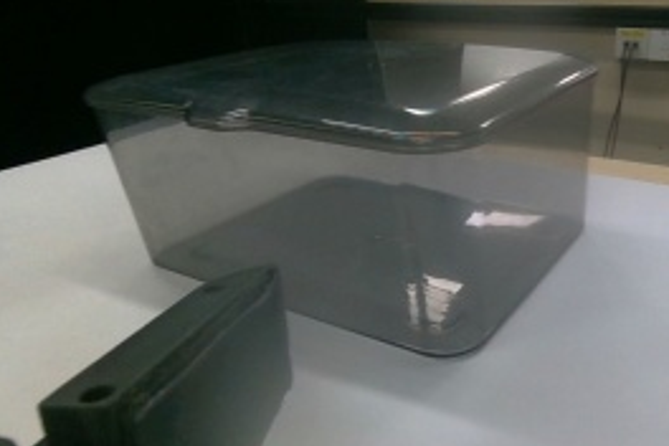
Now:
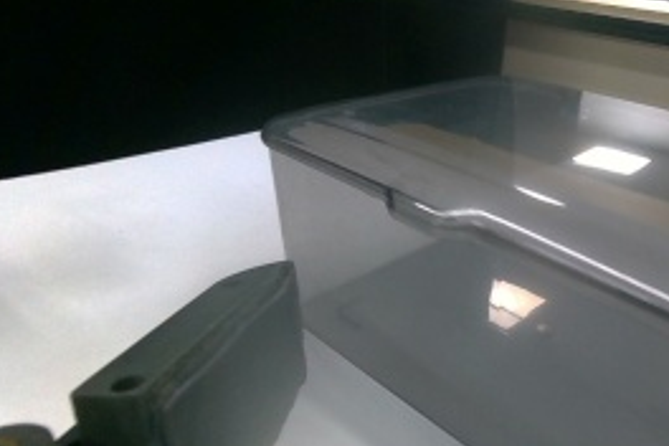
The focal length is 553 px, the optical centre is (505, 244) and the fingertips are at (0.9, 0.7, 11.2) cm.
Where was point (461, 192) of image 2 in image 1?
[241, 99]
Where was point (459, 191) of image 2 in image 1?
[240, 99]
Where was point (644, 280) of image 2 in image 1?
[352, 121]
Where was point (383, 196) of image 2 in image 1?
[183, 116]
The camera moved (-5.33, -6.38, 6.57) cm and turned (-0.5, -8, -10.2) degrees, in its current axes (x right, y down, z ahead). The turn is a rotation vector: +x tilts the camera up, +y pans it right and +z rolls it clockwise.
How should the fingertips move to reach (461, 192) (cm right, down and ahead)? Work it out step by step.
In image 1: (241, 99)
Lens distortion: small
With the camera's turn undone = (241, 99) rotated by (0.5, 8, 10.2) degrees = (358, 66)
Disparity in y = 66 − 192 = -126 px
Pixels from centre = 66 − 244 = -178 px
Depth = (focal length × move down − pixels from centre × move ahead) / disparity = (553 × (-6.38) − (-178) × 6.57) / (-126) = (-3528.14 − (-1169.46)) / (-126) = -2358.68 / (-126) = 18.7 cm
Right of the camera = (x − centre x) × depth / focal length = (461 − 505) × 18.7 / 553 = -1.5 cm
Down from the camera = (y − centre y) × depth / focal length = (192 − 244) × 18.7 / 553 = -1.8 cm
From the fingertips = (right, down, depth) − fingertips = (-1.5, -1.8, 18.7) − (0.9, 0.7, 11.2) = (-2.4, -2.5, 7.5) cm
Would the fingertips close on that exact spot? no
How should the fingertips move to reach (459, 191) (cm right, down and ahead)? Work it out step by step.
In image 1: (240, 99)
Lens distortion: small
With the camera's turn undone = (240, 99) rotated by (0.5, 8, 10.2) degrees = (357, 65)
Disparity in y = 65 − 191 = -126 px
Pixels from centre = 65 − 244 = -179 px
Depth = (focal length × move down − pixels from centre × move ahead) / disparity = (553 × (-6.38) − (-179) × 6.57) / (-126) = (-3528.14 − (-1176.03)) / (-126) = -2352.11 / (-126) = 18.7 cm
Right of the camera = (x − centre x) × depth / focal length = (459 − 505) × 18.7 / 553 = -1.6 cm
Down from the camera = (y − centre y) × depth / focal length = (191 − 244) × 18.7 / 553 = -1.8 cm
From the fingertips = (right, down, depth) − fingertips = (-1.6, -1.8, 18.7) − (0.9, 0.7, 11.2) = (-2.5, -2.5, 7.5) cm
Would the fingertips close on that exact spot? no
